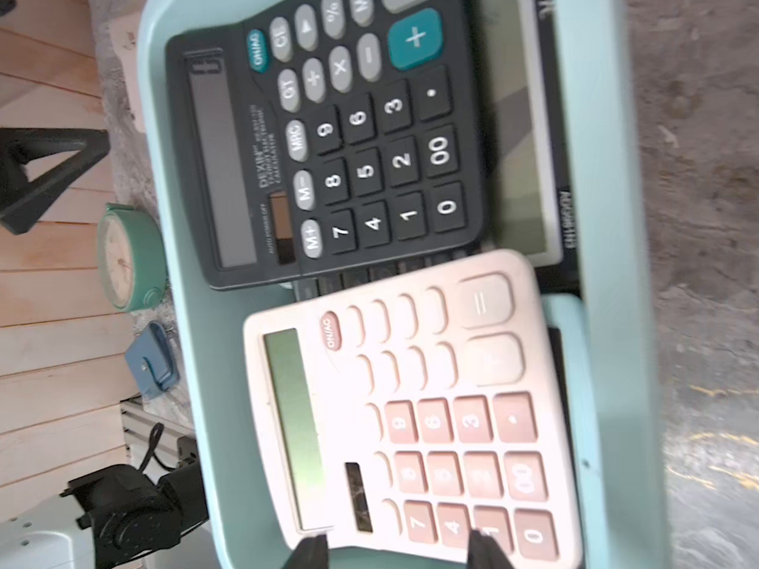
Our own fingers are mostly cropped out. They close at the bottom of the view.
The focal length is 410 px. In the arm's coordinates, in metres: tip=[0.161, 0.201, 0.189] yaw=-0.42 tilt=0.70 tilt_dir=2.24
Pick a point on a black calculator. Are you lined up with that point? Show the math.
Black calculator: at (334, 141)
Going straight down, the gripper lands at: (523, 441)
Offset right in the picture: about -0.091 m
Offset up in the picture: about 0.111 m
Picture right, in the arm's axes = (cos(yaw), sin(yaw)) = (cos(-0.42), sin(-0.42)) = (0.913, -0.408)
Picture up, in the arm's axes = (-sin(yaw), cos(yaw)) = (0.408, 0.913)
Move = offset right * picture right + offset up * picture up = -0.091 * (0.913, -0.408) + 0.111 * (0.408, 0.913) = (-0.038, 0.138) m
Goal = tip + move = (0.161, 0.201) + (-0.038, 0.138) = (0.123, 0.339) m
Distance to move = sqrt((-0.038)^2 + 0.138^2) = 0.143 m
Lined up (within 0.02 m)? 0.143 >= 0.02, so no
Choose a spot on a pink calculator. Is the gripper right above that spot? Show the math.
Pink calculator: at (409, 419)
Going straight down, the gripper lands at: (523, 441)
Offset right in the picture: about -0.049 m
Offset up in the picture: about -0.002 m
Picture right, in the arm's axes = (cos(yaw), sin(yaw)) = (cos(-0.42), sin(-0.42)) = (0.913, -0.408)
Picture up, in the arm's axes = (-sin(yaw), cos(yaw)) = (0.408, 0.913)
Move = offset right * picture right + offset up * picture up = -0.049 * (0.913, -0.408) + (-0.002) * (0.408, 0.913) = (-0.046, 0.018) m
Goal = tip + move = (0.161, 0.201) + (-0.046, 0.018) = (0.115, 0.219) m
Distance to move = sqrt((-0.046)^2 + 0.018^2) = 0.049 m
Lined up (within 0.02 m)? 0.049 >= 0.02, so no
